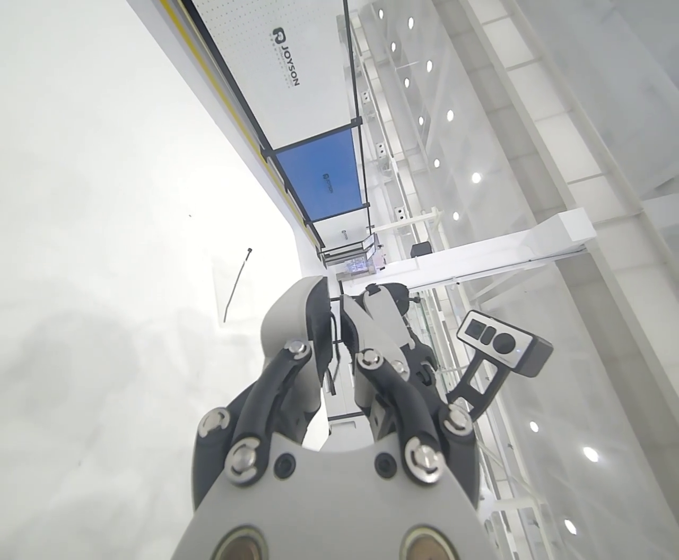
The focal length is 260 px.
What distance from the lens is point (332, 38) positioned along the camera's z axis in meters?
1.435

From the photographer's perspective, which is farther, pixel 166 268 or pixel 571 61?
pixel 571 61

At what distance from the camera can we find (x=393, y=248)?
494.5 cm

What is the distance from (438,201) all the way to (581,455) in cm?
451.9

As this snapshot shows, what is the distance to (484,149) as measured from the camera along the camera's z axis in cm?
353.2

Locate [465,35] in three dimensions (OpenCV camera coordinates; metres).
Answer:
(1.877, -3.753, 3.325)

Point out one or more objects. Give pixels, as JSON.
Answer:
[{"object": "thin black zip tie", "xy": [338, 355]}]

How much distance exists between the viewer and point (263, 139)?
6.526 feet

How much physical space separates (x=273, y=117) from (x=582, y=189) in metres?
3.084

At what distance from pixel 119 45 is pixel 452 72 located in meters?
5.181

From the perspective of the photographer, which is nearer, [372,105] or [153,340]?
[153,340]

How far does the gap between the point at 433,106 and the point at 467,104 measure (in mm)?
786

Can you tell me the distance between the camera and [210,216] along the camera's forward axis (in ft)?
1.053

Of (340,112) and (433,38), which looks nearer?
(340,112)

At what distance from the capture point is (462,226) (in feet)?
14.396

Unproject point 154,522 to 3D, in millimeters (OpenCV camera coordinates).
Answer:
(-128, 160, 162)

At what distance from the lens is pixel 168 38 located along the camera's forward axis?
1178 millimetres

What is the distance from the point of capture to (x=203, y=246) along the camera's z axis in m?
0.293
